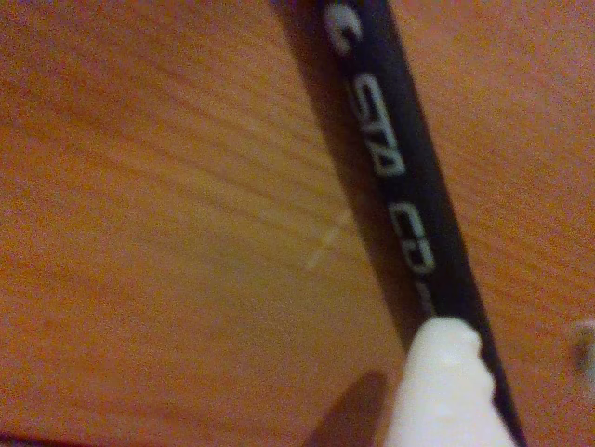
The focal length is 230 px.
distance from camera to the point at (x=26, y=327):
3.0 inches
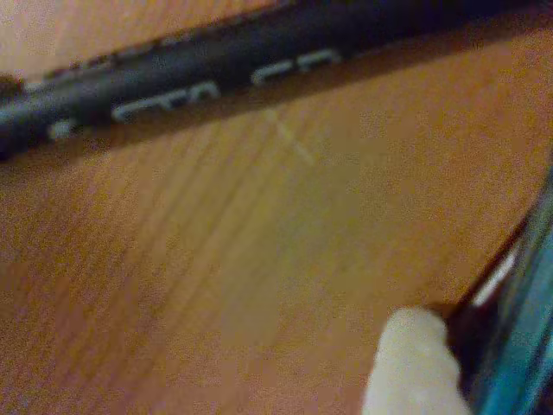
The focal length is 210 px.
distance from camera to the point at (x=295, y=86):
3.1 inches
